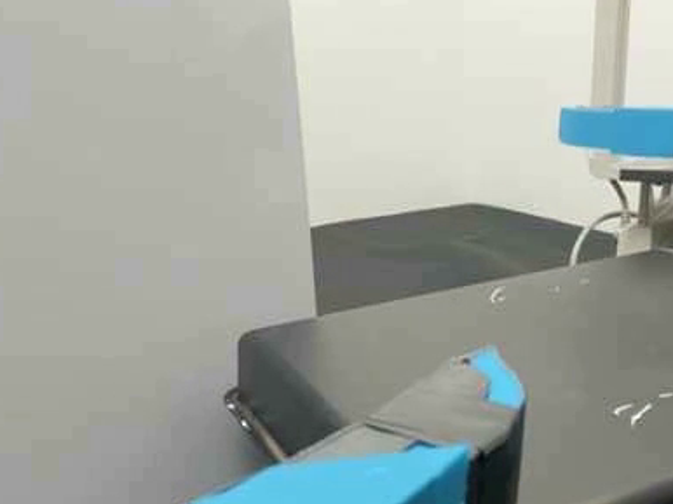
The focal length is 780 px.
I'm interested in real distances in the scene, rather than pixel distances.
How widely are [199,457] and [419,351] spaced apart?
0.555 feet

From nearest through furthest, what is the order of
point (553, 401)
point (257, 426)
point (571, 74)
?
point (553, 401) → point (257, 426) → point (571, 74)

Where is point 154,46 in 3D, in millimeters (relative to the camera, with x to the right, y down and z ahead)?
(-104, -118, 466)

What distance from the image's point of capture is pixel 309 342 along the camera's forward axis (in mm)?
490

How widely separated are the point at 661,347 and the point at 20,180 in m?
0.373

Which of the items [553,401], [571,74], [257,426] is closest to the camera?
[553,401]

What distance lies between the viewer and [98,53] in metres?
0.450

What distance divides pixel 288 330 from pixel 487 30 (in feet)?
3.536

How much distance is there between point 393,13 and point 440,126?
0.225 meters

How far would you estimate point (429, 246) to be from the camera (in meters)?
1.209

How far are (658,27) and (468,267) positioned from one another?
0.470m

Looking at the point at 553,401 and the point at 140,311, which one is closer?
the point at 553,401

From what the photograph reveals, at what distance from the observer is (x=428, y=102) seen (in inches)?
58.29

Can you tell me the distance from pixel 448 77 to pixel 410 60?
0.298 ft

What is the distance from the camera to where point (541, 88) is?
135.4 cm

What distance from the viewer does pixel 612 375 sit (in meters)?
0.414

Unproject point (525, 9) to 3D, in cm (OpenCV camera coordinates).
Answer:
(32.8, -41.8, 135.4)

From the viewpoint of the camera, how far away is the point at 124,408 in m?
0.490

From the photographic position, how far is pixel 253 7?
49.4 cm

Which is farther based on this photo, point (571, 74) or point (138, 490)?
point (571, 74)

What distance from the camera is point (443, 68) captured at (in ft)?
4.867

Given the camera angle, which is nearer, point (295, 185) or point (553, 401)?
point (553, 401)

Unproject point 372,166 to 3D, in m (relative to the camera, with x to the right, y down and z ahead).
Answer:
(0.067, -0.158, 1.449)
